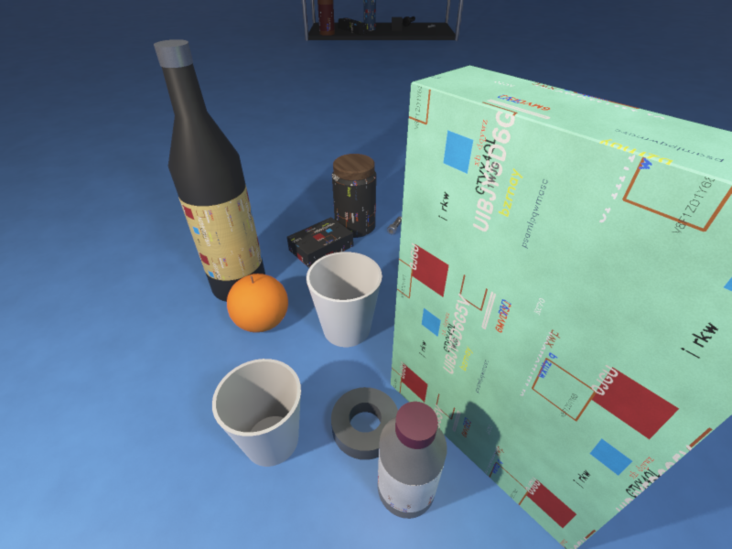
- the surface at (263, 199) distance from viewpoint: 740 mm
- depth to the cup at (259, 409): 402 mm
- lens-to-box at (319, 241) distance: 599 mm
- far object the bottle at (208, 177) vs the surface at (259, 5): the surface at (259, 5)
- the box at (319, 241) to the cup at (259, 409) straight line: 272 mm
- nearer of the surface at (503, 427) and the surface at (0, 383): the surface at (503, 427)
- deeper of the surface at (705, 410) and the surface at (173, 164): the surface at (173, 164)
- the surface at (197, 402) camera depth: 430 mm
